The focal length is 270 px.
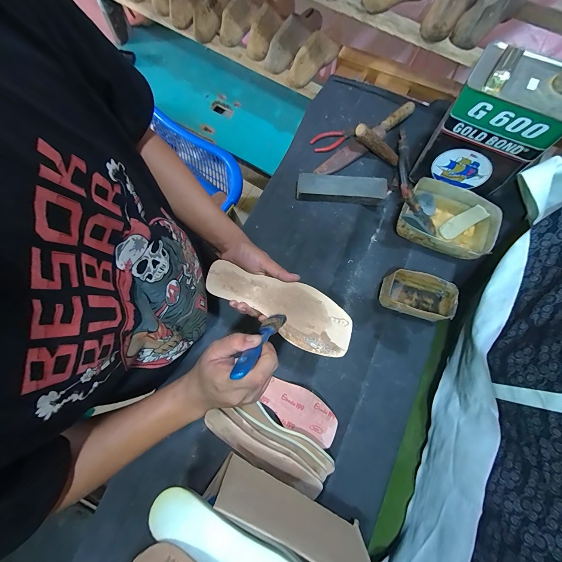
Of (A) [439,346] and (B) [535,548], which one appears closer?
(B) [535,548]

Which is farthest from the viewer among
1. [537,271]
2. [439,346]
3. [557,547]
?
[439,346]

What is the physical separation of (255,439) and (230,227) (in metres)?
0.368

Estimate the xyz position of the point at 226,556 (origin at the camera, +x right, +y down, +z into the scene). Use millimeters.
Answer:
(-61, 306, 299)

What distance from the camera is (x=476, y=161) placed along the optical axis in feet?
1.654

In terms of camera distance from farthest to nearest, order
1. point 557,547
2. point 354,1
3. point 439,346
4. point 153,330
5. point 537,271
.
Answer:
point 439,346 > point 537,271 > point 354,1 > point 557,547 > point 153,330

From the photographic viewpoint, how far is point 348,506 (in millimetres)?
478

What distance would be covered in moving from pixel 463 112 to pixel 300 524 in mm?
667

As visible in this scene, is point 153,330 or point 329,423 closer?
point 153,330

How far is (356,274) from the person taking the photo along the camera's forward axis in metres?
0.619

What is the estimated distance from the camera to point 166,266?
337 millimetres

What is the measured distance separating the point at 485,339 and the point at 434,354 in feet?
0.975

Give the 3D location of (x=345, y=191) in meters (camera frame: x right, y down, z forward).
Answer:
(0.140, -0.196, 0.587)

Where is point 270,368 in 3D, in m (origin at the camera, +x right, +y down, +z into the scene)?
(-0.011, 0.091, 0.280)

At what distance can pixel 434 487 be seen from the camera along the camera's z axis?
64.4 centimetres

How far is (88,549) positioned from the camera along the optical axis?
483 millimetres

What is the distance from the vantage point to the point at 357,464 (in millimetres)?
485

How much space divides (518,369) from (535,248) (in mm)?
297

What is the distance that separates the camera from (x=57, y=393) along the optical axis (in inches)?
8.57

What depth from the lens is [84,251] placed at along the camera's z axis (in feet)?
0.755

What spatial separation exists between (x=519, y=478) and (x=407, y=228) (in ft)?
1.597

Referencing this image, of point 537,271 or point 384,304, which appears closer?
point 384,304

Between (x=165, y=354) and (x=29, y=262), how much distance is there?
0.232m
